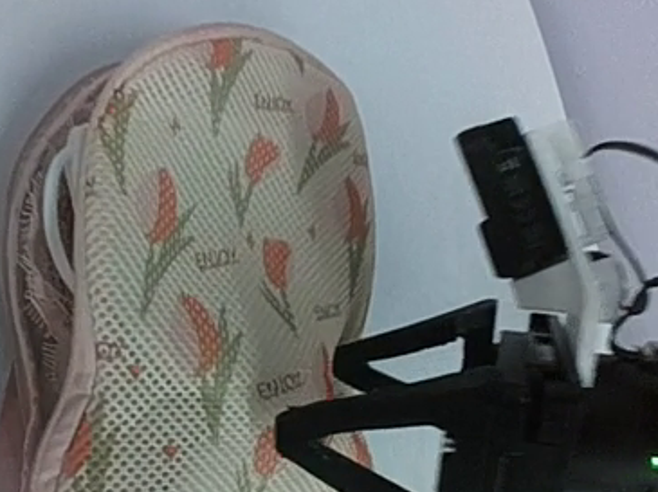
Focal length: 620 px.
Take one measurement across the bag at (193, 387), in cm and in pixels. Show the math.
Real size ≈ 13.7 cm
Opposite edges: (7, 395), (335, 382)
Apparent size = √((335 - 7)² + (395 - 382)²) = 328 px
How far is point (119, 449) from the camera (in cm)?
19.7
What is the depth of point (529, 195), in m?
0.191
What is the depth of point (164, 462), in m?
0.204
